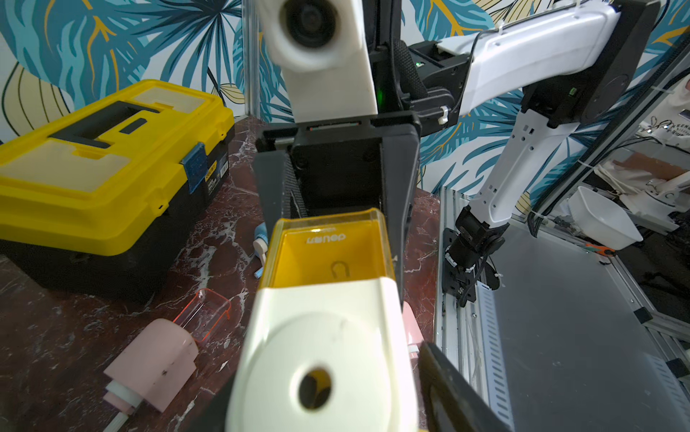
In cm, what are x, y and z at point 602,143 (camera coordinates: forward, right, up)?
(61.5, 65.9, 17.0)

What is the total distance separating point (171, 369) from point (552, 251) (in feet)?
3.04

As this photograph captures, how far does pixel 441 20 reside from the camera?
23.39 inches

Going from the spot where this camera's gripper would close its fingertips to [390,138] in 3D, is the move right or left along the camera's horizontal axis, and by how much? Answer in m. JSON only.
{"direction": "right", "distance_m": 0.025}

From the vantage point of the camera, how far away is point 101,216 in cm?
25.3

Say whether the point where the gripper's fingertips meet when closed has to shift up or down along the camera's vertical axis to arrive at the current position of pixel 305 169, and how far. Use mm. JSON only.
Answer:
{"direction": "up", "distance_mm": 76}

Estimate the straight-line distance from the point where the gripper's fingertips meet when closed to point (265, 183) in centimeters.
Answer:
8.6

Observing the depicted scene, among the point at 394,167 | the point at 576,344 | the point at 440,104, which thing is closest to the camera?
the point at 394,167

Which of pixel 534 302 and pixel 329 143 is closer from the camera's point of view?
pixel 329 143

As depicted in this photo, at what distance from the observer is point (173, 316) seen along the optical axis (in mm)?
361

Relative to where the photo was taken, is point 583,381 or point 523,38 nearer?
point 523,38

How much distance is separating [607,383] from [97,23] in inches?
44.22

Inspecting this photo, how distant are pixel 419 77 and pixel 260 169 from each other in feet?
0.53

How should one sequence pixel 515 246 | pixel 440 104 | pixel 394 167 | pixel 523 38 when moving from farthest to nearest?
pixel 515 246
pixel 523 38
pixel 440 104
pixel 394 167

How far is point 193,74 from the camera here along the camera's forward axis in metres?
0.64

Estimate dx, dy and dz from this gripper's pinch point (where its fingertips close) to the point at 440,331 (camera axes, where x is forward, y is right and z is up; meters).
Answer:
(0.357, 0.180, -0.154)

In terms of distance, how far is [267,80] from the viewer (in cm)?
83.1

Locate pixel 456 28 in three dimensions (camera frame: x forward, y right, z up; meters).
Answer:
(0.599, 0.279, 0.432)

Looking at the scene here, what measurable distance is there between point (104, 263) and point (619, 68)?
624mm

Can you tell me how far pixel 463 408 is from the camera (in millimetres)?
63

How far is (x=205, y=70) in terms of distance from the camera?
0.67 meters

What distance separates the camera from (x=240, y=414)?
0.06 meters

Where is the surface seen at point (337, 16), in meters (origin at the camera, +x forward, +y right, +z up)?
(0.089, -0.003, 0.069)

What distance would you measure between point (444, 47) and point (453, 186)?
645 mm

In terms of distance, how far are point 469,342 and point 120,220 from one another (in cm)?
55.8

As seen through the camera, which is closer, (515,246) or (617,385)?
(617,385)

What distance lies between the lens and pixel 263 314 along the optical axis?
73 mm
